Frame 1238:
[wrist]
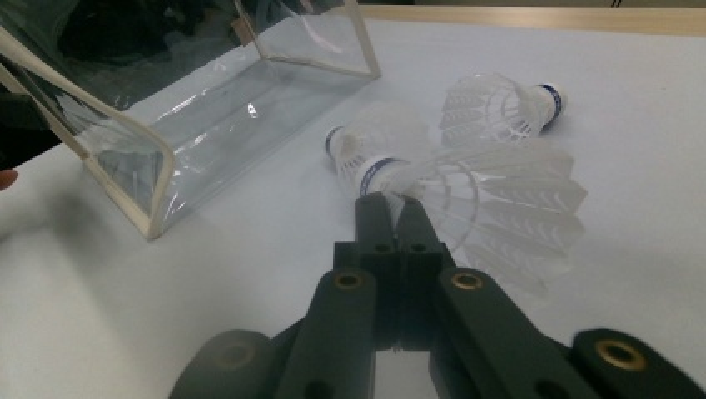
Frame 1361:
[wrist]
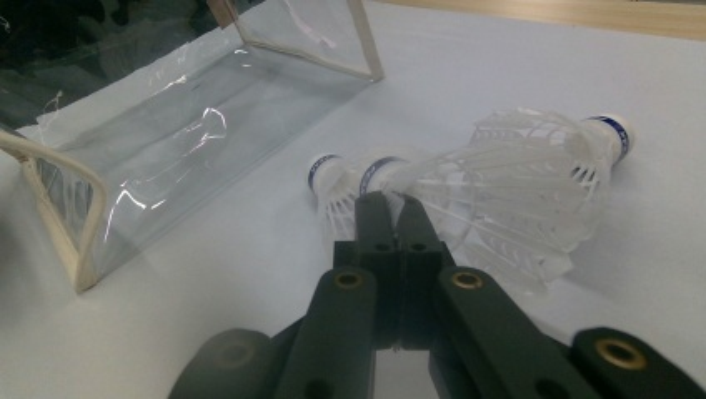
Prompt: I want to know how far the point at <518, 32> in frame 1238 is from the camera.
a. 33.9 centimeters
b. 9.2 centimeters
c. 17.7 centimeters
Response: a

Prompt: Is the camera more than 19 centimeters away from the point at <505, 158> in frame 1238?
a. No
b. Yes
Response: a

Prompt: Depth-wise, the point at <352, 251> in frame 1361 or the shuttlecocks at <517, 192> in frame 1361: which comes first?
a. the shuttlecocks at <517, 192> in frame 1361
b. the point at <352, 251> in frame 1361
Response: b

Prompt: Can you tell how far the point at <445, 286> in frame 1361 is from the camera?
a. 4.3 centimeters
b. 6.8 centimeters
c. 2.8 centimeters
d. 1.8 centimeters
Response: b

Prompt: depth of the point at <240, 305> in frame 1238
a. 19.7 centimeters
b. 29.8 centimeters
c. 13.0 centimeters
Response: a

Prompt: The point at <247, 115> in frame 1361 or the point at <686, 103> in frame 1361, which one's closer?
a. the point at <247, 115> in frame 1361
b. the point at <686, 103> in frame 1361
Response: b

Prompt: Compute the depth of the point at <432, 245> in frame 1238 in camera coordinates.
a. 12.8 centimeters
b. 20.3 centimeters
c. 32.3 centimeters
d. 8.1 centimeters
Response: d

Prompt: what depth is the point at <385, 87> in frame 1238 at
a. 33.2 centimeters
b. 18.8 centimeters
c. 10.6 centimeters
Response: a

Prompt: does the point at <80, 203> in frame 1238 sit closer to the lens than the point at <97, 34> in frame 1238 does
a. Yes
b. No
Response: b

